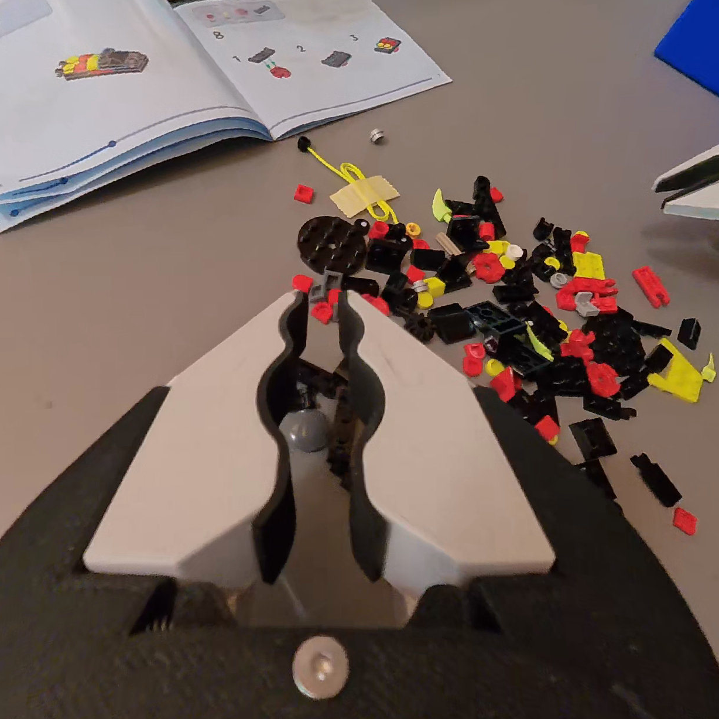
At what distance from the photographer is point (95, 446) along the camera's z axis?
0.080m

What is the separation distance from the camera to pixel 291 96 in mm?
242

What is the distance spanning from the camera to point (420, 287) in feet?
0.692

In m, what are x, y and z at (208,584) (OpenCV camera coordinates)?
(-0.021, 0.030, 0.064)

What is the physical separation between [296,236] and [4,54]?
0.475 feet

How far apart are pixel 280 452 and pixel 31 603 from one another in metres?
0.039

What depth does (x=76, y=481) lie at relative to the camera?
0.240 ft

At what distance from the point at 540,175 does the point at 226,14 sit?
0.201 metres

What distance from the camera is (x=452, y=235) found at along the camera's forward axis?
230 mm

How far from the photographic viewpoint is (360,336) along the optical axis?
116mm

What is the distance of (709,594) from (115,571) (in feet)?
0.731

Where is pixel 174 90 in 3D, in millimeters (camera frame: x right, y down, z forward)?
(-80, -117, 195)

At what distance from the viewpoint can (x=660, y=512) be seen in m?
0.205

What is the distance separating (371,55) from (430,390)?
26.5 cm

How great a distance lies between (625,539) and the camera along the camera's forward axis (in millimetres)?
71

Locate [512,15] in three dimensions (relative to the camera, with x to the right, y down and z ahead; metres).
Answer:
(0.112, -0.255, 0.348)

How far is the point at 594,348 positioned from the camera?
22.7 centimetres
